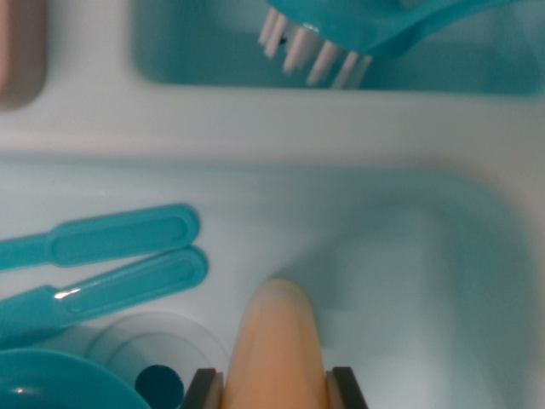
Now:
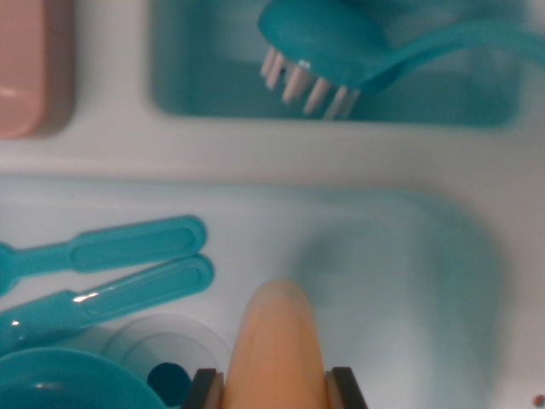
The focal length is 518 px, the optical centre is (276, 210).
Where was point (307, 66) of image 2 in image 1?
[312, 28]
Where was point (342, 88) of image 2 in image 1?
[352, 53]
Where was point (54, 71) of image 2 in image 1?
[19, 26]
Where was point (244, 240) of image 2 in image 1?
[241, 231]
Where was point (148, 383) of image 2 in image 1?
[136, 387]
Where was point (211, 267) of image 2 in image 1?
[205, 261]
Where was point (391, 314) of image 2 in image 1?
[402, 312]
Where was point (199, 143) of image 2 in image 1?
[188, 114]
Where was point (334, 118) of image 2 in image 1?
[342, 88]
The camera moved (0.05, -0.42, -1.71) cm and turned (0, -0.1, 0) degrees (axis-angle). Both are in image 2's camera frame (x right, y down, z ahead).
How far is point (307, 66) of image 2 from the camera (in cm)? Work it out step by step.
Match in image 1: (312, 28)
Lens distortion: small
Without the rotation = (312, 28) rotated by (0, 0.1, 0) degrees = (313, 28)
Parallax in y = 28 − 66 = -38 px
Pixels from centre = 28 − 210 = -182 px
Depth = (focal length × move down − pixels from centre × move ahead) / parallax = (518 × (-0.42) − (-182) × (-1.71)) / (-38) = (-217.56 − 311.22) / (-38) = -528.78 / (-38) = 13.9 cm
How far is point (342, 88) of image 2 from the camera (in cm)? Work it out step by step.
Match in image 1: (352, 53)
Lens distortion: small
Without the rotation = (352, 53) rotated by (0, 0.1, 0) degrees = (353, 53)
Parallax in y = 53 − 88 = -35 px
Pixels from centre = 53 − 210 = -157 px
Depth = (focal length × move down − pixels from centre × move ahead) / parallax = (518 × (-0.42) − (-157) × (-1.71)) / (-35) = (-217.56 − 268.47) / (-35) = -486.03 / (-35) = 13.9 cm
